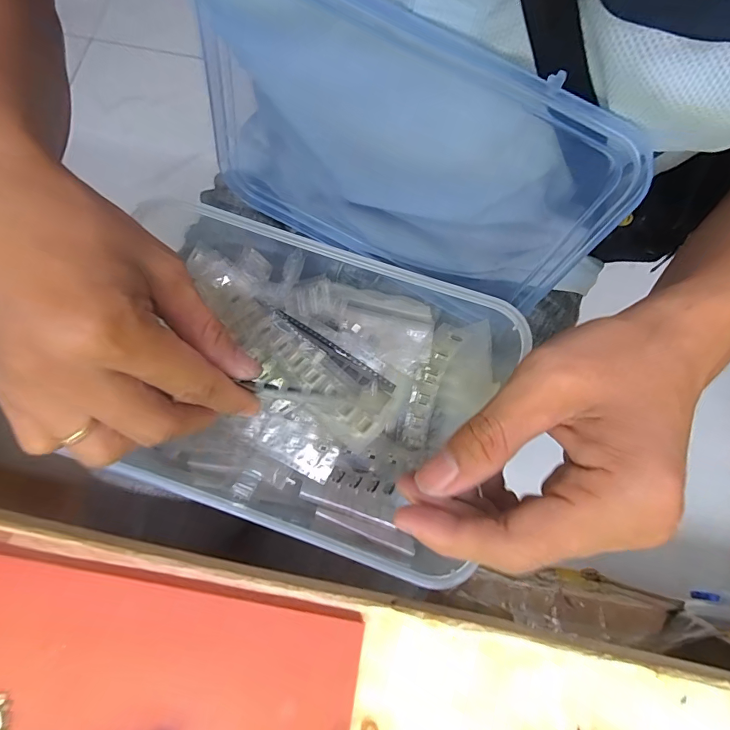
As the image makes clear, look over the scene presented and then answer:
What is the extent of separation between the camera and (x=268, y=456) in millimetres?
251

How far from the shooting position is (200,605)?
0.550 feet

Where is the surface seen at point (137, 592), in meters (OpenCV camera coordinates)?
(-0.093, 0.092, 0.167)

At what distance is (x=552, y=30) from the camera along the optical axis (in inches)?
7.07

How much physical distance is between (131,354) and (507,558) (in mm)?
149

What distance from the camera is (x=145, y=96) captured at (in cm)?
106.6

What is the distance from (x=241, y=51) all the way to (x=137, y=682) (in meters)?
0.319

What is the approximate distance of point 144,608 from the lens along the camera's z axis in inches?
6.50

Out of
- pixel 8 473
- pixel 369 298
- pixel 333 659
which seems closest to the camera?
pixel 333 659

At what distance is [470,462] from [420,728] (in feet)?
0.355

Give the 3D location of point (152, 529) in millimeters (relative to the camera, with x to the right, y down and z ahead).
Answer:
(-142, 110, 274)

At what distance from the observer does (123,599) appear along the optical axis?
6.51 inches

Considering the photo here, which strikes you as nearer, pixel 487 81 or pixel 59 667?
pixel 59 667

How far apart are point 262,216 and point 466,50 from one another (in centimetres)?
20.2

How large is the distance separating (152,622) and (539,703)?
0.158m

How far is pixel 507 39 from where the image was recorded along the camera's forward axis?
193 mm

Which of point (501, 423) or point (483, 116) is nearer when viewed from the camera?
point (501, 423)

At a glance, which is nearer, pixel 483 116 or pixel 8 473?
pixel 483 116

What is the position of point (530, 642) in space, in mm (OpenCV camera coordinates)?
(69, 115, 170)

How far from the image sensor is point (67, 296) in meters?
0.140

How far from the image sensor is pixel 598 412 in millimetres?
142

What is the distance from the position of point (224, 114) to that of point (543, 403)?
276mm

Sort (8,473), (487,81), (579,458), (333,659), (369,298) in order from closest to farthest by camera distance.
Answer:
(579,458) < (333,659) < (487,81) < (369,298) < (8,473)
